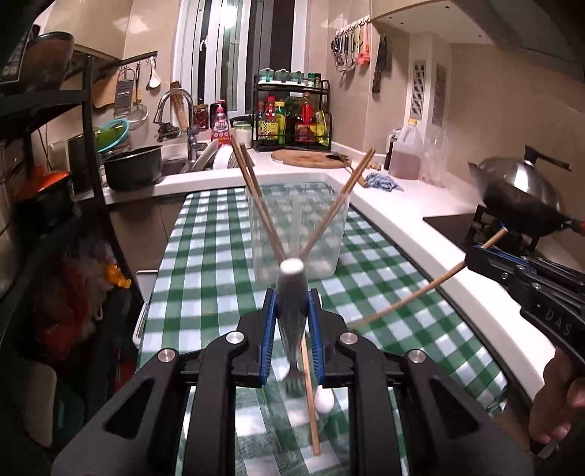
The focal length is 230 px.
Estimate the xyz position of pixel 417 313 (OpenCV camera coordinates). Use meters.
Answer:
(0.200, 0.121, 0.307)

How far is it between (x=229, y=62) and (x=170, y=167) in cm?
72.2

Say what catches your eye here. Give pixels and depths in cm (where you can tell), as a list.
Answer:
- white-handled fork (291, 293): 10.1 cm
- clear plastic container (298, 234)
- white spoon (324, 401): 19.2 cm
- wok (519, 197)

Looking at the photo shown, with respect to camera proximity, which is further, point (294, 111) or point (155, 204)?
point (294, 111)

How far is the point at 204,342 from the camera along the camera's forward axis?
25.4 cm

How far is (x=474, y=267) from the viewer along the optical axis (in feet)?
0.402

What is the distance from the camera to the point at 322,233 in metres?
0.341

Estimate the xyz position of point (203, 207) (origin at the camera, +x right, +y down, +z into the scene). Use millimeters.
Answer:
(-257, -89, 605)

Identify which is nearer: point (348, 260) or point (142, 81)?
point (348, 260)

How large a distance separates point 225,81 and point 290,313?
1386 mm

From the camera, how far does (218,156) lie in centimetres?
80.2

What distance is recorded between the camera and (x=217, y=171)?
743mm

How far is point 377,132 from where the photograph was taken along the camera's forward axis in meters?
0.858

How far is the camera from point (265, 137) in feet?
3.381

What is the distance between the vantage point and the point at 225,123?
1.021 meters

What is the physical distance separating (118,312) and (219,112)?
1041mm

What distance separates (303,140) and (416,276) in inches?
37.00

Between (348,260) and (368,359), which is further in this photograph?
(348,260)
